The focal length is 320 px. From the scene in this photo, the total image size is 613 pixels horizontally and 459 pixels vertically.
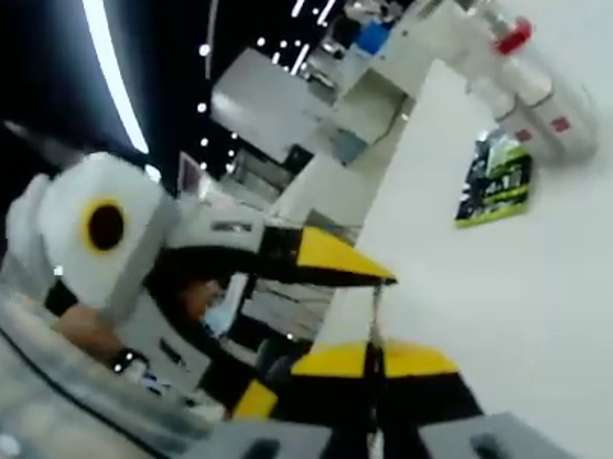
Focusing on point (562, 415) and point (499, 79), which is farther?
point (499, 79)

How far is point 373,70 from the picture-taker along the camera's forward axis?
11.370 ft

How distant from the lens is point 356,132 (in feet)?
12.397

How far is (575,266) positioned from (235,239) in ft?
0.784

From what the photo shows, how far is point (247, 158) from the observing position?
565.4 centimetres

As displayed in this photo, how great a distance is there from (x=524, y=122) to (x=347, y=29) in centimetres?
370.8

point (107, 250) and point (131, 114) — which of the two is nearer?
point (107, 250)

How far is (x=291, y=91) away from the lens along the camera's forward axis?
182.84 inches

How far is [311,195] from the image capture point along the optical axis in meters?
2.146

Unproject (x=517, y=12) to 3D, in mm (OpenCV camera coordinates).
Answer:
(417, -453, 437)

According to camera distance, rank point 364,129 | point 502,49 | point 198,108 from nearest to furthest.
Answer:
1. point 502,49
2. point 364,129
3. point 198,108

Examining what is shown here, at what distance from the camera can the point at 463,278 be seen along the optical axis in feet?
0.998

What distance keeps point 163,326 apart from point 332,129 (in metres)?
4.449

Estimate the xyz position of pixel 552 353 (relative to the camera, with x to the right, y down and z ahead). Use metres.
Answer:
(0.168, 0.096, 0.165)

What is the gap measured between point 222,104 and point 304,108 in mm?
1318

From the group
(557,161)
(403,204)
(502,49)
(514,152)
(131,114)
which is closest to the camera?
(502,49)

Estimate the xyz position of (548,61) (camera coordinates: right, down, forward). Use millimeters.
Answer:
(192, -138, 177)

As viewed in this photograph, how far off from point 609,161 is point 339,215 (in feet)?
6.627

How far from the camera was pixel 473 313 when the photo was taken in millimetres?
266

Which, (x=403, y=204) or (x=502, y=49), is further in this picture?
(x=403, y=204)

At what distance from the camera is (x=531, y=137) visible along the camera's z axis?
0.745ft

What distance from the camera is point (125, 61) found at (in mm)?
2575

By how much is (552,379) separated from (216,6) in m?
4.007
